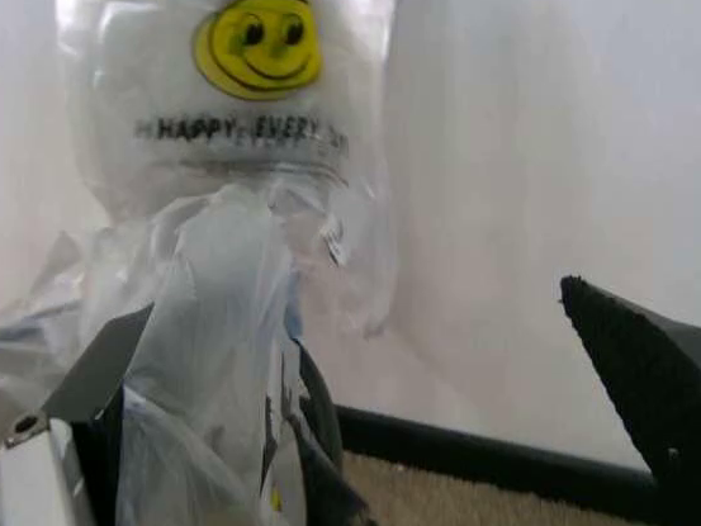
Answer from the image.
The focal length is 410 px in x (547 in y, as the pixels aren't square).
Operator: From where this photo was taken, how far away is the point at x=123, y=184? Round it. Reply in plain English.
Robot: The point at x=123, y=184 is at a depth of 15 in.
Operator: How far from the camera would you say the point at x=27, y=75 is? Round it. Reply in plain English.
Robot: The camera sees the point at x=27, y=75 at a depth of 19 in.
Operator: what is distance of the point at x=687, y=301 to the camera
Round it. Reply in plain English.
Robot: Looking through the camera, the point at x=687, y=301 is about 14 in away.
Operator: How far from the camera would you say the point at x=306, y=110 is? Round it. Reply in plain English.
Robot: The depth of the point at x=306, y=110 is 15 in.
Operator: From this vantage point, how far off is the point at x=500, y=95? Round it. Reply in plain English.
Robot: The point at x=500, y=95 lies at roughly 14 in from the camera.
